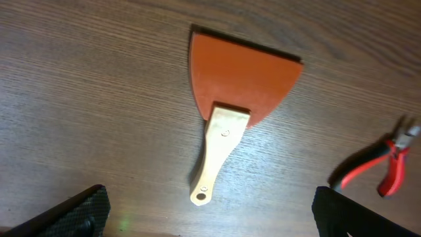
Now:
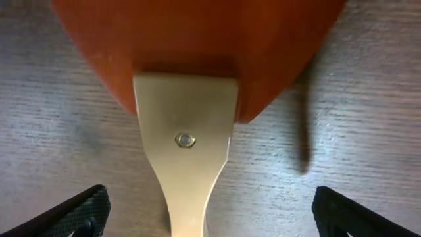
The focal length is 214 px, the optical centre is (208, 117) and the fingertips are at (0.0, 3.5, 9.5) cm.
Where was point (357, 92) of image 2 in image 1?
[287, 122]
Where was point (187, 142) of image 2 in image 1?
[225, 133]
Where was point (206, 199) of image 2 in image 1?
[222, 163]
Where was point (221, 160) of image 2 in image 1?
[235, 143]
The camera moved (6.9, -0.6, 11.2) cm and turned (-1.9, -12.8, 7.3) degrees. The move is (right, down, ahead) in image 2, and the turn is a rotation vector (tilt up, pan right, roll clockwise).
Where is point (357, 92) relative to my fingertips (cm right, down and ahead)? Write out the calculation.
Match in image 1: (287, 122)
Lens distortion: small
Corrected for the turn = (287, 122) rotated by (1.9, 12.8, -7.3) degrees = (347, 100)
Shift in x = 347 - 357 = -10 px
Pixels from centre = 347 - 208 = 139 px
Depth = (focal length * move right - pixels from centre * move ahead) / shift = (214 * 6.9 - 139 * 11.2) / (-10) = (1476.6 - 1556.8) / (-10) = -80.2 / (-10) = 8.0 cm
Right of the camera = (x - centre x) * depth / focal length = (357 - 208) * 8.0 / 214 = 5.6 cm
Down from the camera = (y - centre y) * depth / focal length = (92 - 117) * 8.0 / 214 = -0.9 cm
Offset = (right, down, depth) - fingertips = (5.6, -0.9, 8.0) - (0.0, 3.5, 9.5) = (5.6, -4.4, -1.5) cm
Between the fingers? no
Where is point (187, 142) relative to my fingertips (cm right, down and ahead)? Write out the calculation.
Match in image 1: (225, 133)
Lens distortion: small
Corrected for the turn = (225, 133) rotated by (1.9, 12.8, -7.3) degrees = (276, 121)
Shift in x = 276 - 187 = 89 px
Pixels from centre = 276 - 208 = 68 px
Depth = (focal length * move right - pixels from centre * move ahead) / shift = (214 * 6.9 - 68 * 11.2) / 89 = (1476.6 - 761.6) / 89 = 715 / 89 = 8.0 cm
Right of the camera = (x - centre x) * depth / focal length = (187 - 208) * 8.0 / 214 = -0.8 cm
Down from the camera = (y - centre y) * depth / focal length = (142 - 117) * 8.0 / 214 = 0.9 cm
Offset = (right, down, depth) - fingertips = (-0.8, 0.9, 8.0) - (0.0, 3.5, 9.5) = (-0.8, -2.6, -1.5) cm
Between the fingers? no
